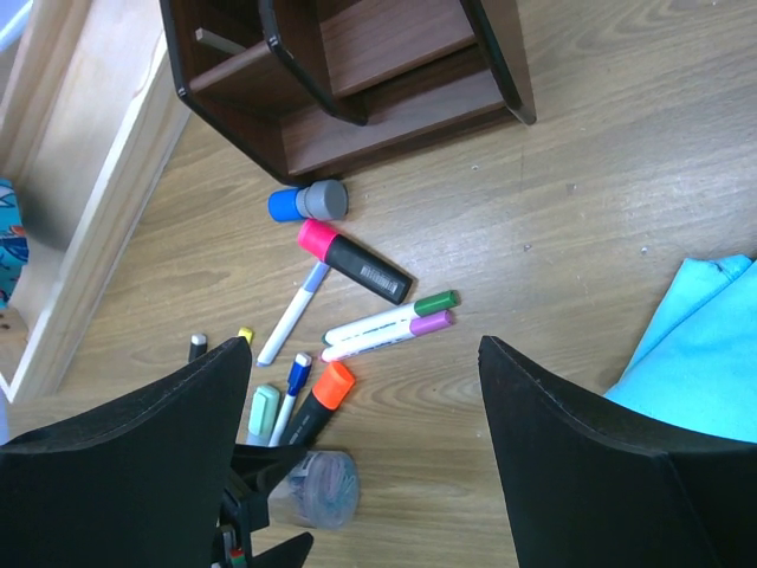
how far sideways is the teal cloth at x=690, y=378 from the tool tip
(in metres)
Right: 0.18 m.

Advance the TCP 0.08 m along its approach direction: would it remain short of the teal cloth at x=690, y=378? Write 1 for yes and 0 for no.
0

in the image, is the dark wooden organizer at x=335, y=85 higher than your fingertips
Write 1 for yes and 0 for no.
1.

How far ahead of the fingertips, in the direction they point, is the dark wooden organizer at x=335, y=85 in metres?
Around 0.19 m.

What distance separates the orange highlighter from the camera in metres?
Around 0.38 m.

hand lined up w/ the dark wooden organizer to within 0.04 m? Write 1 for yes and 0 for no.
1

